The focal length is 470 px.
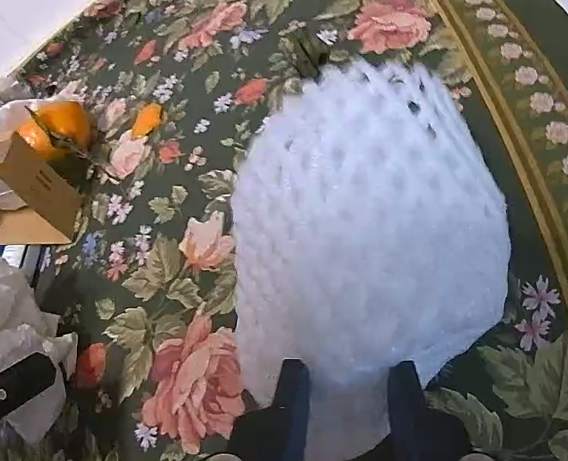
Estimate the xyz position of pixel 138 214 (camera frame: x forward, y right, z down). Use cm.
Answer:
(26.7, -8.6, -1.0)

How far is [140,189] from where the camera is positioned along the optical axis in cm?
27.8

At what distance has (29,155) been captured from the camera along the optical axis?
0.266m

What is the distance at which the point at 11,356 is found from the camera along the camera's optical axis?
0.201 metres

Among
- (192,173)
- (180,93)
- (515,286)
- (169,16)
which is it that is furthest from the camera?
(169,16)

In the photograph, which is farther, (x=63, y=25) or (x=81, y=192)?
(x=63, y=25)

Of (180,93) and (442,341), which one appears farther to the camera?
(180,93)

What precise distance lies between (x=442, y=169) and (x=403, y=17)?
6.29 inches

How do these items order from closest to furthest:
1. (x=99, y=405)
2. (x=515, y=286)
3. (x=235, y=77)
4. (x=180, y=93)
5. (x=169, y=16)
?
(x=515, y=286) < (x=99, y=405) < (x=235, y=77) < (x=180, y=93) < (x=169, y=16)

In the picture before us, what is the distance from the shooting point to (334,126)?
124 millimetres

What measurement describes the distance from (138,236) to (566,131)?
0.222 meters

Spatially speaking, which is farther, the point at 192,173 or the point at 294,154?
the point at 192,173

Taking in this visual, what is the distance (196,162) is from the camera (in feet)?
0.862

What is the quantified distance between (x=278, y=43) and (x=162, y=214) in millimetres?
128

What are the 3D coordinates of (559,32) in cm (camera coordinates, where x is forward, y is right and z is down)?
(18.3, 12.9, -9.9)

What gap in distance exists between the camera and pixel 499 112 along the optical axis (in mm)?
179

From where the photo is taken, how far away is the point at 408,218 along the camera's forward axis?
0.118 m

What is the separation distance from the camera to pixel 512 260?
0.149 meters

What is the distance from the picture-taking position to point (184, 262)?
0.227m

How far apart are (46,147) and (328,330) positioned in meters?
0.269

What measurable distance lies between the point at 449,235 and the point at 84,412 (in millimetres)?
203

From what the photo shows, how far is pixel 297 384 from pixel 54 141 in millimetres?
273

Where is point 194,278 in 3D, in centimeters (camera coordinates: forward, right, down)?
(21.9, -4.3, 2.2)
